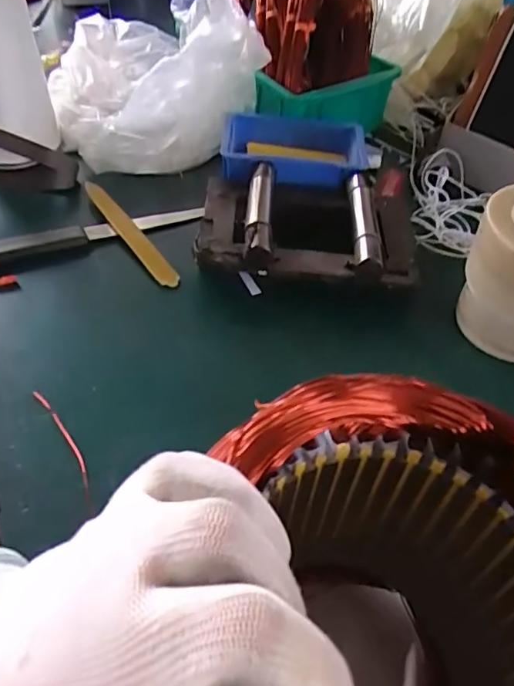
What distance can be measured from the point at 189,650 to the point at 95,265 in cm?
43.2

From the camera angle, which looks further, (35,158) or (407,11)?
(407,11)

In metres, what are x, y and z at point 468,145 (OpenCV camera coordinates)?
(0.239, -0.220, 0.622)

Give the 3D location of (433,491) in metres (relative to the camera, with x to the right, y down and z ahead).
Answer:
(0.069, 0.059, 0.210)

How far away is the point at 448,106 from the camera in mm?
699

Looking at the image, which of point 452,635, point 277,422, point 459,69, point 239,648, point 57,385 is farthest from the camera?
point 459,69

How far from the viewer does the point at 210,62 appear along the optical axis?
530 millimetres

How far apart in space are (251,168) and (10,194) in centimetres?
25.5

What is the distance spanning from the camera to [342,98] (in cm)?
62.9

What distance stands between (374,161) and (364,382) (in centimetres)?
52.0

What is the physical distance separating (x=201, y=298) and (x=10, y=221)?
21.5 cm

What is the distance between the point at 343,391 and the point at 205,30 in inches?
19.49

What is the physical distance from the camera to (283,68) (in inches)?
24.80

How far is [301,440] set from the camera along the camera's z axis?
0.181m

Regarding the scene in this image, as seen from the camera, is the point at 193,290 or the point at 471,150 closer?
the point at 193,290

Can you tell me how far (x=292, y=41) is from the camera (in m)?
0.626

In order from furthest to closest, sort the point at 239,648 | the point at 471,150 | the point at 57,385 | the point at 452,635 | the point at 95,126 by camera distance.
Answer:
1. the point at 471,150
2. the point at 95,126
3. the point at 57,385
4. the point at 452,635
5. the point at 239,648

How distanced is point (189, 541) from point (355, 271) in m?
0.371

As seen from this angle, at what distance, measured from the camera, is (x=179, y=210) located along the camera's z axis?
0.554m

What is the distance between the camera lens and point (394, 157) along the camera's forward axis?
0.691 m

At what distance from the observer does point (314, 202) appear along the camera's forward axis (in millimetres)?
557

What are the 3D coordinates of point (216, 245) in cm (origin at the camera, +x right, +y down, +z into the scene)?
(-3.5, -8.5, 48.1)

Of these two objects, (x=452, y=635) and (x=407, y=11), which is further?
(x=407, y=11)
